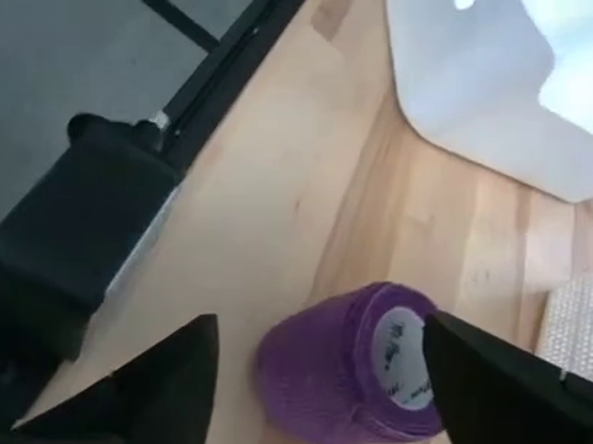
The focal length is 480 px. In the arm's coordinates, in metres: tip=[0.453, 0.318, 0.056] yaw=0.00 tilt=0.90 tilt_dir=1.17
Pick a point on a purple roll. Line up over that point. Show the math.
Purple roll: at (350, 363)
Where the gripper would land: (233, 388)
Offset right in the image ≈ 0.013 m
Offset up in the image ≈ 0.000 m
Image right, in the arm's axes = (cos(yaw), sin(yaw)) = (cos(0.00), sin(0.00)) = (1.000, 0.000)
Image up, in the arm's axes = (-sin(yaw), cos(yaw)) = (0.000, 1.000)
Move = offset right × image right + offset up × image up = 0.013 × (1.000, 0.000) + 0.000 × (0.000, 1.000) = (0.013, 0.000) m
Goal = tip + move = (0.453, 0.318) + (0.013, 0.000) = (0.466, 0.318) m
Length of the move = √(0.013² + 0.000²) = 0.013 m
Lined up to begin with (within 0.02 m)? 0.013 < 0.02, so yes
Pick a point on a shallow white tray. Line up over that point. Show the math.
Shallow white tray: at (536, 88)
Where the gripper would land: (233, 388)
Offset right in the image ≈ 0.117 m
Offset up in the image ≈ 0.136 m
Image right, in the arm's axes = (cos(yaw), sin(yaw)) = (cos(0.00), sin(0.00)) = (1.000, 0.000)
Image up, in the arm's axes = (-sin(yaw), cos(yaw)) = (0.000, 1.000)
Move = offset right × image right + offset up × image up = 0.117 × (1.000, 0.000) + 0.136 × (0.000, 1.000) = (0.117, 0.136) m
Goal = tip + move = (0.453, 0.318) + (0.117, 0.136) = (0.570, 0.454) m
Length of the move = √(0.117² + 0.136²) = 0.179 m
Lined up to begin with (within 0.02 m)? 0.179 ≥ 0.02, so no
